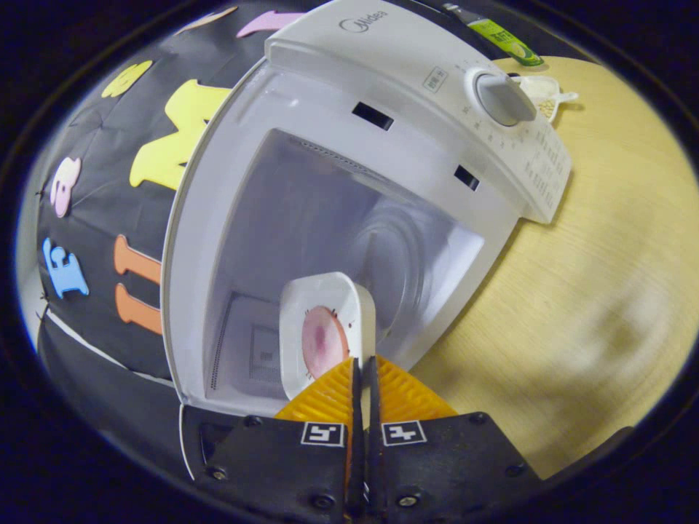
Prompt: Is point (515, 343) nearer the camera than point (201, 234) is?
Options: No | Yes
Response: No

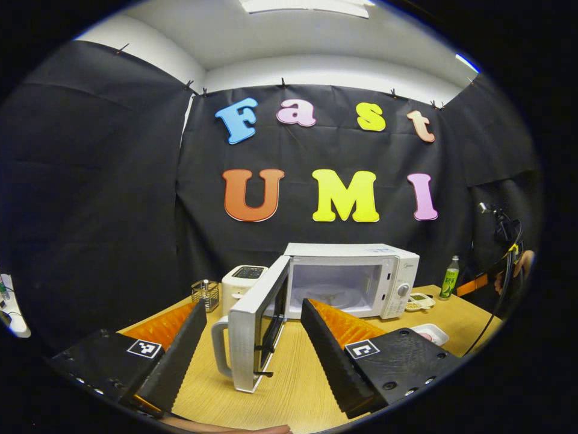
Prompt: Is point (184, 140) nearer the camera than point (145, 199) is?
Options: Yes | No
Response: No

